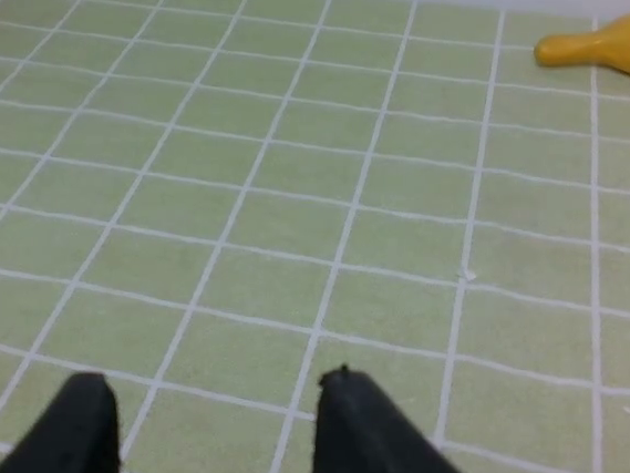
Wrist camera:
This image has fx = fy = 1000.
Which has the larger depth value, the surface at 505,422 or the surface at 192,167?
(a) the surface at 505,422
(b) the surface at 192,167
b

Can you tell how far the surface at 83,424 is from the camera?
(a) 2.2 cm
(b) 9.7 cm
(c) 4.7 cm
b

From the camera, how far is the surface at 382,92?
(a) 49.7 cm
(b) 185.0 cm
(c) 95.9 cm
a

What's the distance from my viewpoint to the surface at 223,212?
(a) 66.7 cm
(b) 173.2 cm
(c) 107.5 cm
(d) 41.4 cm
d

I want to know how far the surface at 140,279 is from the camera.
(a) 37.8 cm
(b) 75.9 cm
a

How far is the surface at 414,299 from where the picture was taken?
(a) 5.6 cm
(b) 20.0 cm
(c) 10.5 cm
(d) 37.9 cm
d

